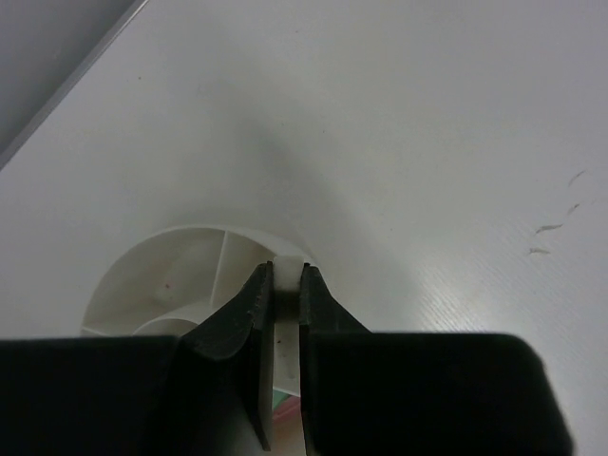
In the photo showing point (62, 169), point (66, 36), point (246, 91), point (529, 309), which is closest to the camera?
point (529, 309)

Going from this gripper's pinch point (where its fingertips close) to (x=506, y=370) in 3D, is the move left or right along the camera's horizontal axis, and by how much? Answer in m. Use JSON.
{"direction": "right", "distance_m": 0.024}

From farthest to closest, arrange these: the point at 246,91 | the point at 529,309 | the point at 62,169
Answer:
the point at 62,169
the point at 246,91
the point at 529,309

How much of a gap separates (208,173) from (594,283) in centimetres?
29.2

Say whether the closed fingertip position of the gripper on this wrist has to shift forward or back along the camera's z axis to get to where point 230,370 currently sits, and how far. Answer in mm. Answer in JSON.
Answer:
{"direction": "back", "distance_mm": 99}

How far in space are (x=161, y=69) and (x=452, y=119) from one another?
0.237 m

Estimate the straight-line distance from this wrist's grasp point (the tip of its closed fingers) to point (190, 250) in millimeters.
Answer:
146

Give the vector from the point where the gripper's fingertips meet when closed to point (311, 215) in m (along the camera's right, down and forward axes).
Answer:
(0.009, -0.029, 0.135)

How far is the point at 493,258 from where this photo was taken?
0.263 m

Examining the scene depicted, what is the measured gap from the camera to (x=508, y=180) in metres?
0.263

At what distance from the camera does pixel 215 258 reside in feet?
0.883

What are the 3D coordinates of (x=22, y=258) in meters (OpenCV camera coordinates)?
(-0.251, 0.027, 0.324)

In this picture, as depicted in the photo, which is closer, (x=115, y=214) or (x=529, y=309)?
(x=529, y=309)

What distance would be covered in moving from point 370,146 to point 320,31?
9.9 cm

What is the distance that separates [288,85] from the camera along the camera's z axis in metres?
0.291

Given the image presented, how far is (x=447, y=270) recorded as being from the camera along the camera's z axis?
10.54 inches

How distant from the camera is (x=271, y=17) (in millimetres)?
294

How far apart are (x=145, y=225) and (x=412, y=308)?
22.1 cm

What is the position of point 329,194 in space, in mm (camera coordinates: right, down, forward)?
(16, -26, 283)

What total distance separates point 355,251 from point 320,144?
0.085 m

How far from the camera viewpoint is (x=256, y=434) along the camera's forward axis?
3.04 inches

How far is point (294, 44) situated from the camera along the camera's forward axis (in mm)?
291

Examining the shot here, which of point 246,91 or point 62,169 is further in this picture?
point 62,169

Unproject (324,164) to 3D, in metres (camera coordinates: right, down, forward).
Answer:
(0.013, -0.049, 0.284)

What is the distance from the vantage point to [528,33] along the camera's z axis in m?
0.264

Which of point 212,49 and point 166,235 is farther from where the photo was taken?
point 212,49

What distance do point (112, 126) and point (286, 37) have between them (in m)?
0.164
